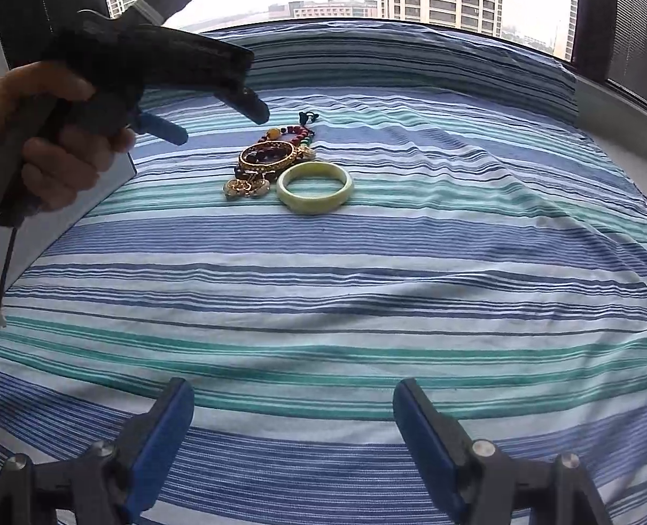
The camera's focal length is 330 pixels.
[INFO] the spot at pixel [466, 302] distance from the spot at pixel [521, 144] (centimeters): 35.6
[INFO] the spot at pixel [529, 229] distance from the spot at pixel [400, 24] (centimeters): 52.5
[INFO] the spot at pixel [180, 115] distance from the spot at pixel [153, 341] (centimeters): 48.3
